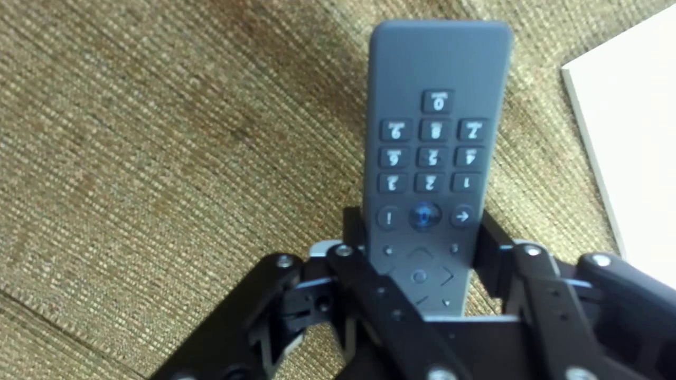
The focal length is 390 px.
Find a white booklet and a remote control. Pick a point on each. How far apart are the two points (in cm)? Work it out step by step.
White booklet: pixel (620, 78), depth ≈ 19.7 cm
Remote control: pixel (437, 59), depth ≈ 12.2 cm
Gap across the image ≈ 11.3 cm
Depth gap = 19.7 − 12.2 = 7.5 cm
Total distance = √(gap across the image² + depth gap²) = √(11.3² + 7.5²) = 13.6 cm
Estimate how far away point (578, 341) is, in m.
0.078
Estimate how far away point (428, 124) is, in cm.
12.9
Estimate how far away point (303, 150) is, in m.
0.181
